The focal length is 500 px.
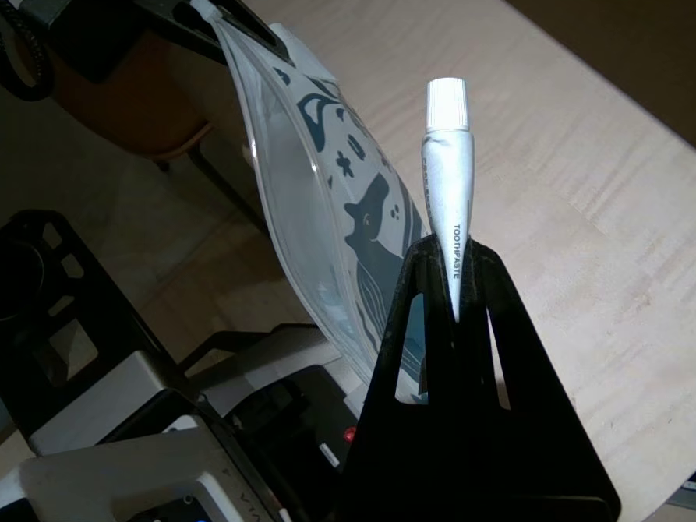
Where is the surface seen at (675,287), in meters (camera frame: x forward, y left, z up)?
(0.278, -0.196, -0.016)

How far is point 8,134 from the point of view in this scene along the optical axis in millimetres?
1570

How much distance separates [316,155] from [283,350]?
70.6 cm

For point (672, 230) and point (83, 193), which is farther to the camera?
point (83, 193)

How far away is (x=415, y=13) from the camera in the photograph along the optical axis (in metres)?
0.37

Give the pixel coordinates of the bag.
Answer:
[327, 182]

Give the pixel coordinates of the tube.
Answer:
[446, 167]

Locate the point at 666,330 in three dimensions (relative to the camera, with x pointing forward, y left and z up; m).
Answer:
(0.274, -0.187, -0.041)

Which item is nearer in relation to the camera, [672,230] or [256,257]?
[672,230]

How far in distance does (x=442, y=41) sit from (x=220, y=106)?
0.569ft

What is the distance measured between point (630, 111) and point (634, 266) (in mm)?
105

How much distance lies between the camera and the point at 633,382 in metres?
0.27

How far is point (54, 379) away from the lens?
1.887 ft

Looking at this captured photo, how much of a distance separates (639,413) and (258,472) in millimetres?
415

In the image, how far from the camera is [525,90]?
0.33 m

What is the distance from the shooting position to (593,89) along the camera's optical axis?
321mm

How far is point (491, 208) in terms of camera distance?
1.050 ft

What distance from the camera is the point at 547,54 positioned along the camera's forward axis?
0.34 m

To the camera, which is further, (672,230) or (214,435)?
(214,435)
